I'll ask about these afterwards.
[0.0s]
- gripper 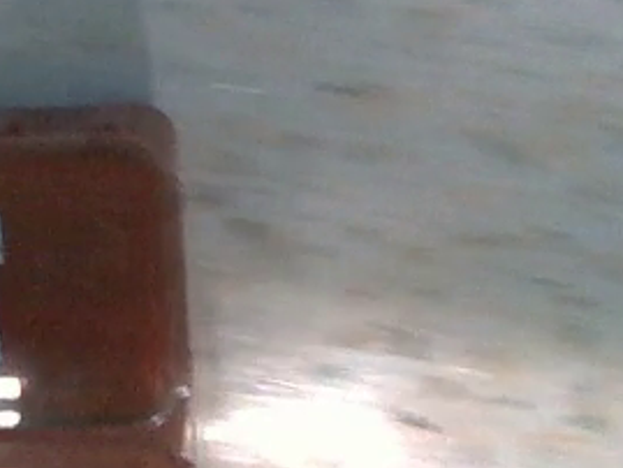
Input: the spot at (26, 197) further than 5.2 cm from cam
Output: Yes.
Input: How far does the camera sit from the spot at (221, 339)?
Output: Approximately 10.7 cm.
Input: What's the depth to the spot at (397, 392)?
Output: Approximately 11.1 cm.
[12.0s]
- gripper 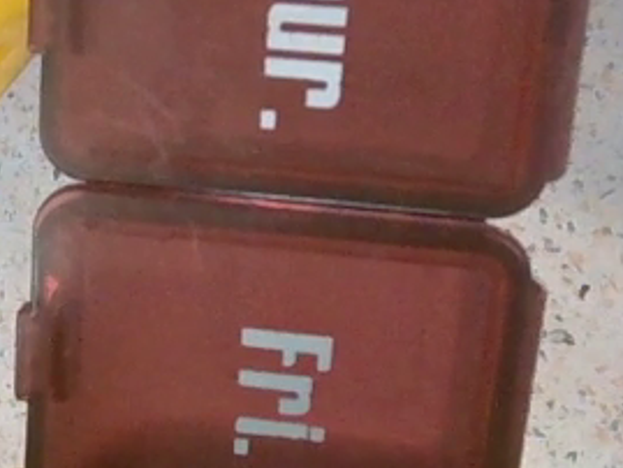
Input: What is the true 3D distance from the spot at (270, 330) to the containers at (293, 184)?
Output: Approximately 1.2 cm.
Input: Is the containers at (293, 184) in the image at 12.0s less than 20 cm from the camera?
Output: Yes.
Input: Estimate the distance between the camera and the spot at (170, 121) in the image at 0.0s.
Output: Approximately 9.6 cm.
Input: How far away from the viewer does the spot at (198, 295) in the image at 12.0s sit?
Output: Approximately 7.1 cm.
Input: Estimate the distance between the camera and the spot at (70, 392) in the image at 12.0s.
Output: Approximately 7.3 cm.
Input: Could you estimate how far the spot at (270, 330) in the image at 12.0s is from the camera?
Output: Approximately 7.1 cm.
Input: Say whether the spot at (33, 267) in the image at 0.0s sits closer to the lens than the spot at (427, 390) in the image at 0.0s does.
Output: Yes.
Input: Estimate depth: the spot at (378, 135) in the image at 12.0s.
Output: Approximately 6.8 cm.
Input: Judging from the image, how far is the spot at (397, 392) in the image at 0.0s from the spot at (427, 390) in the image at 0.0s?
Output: Approximately 0.4 cm.
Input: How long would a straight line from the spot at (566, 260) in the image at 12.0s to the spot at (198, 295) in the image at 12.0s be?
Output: Approximately 16.6 cm.
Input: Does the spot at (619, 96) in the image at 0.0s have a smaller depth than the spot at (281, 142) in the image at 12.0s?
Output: No.
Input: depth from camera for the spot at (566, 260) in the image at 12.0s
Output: Approximately 22.2 cm.
